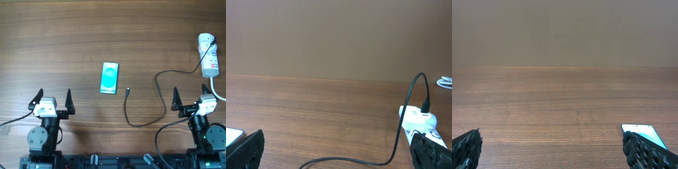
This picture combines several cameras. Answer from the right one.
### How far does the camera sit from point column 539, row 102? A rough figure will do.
around 41cm

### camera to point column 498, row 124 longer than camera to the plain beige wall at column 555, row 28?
nope

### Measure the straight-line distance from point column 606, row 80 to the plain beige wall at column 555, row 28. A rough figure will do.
around 26cm

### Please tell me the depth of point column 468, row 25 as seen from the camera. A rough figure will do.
around 52cm

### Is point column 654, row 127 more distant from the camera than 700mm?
nope

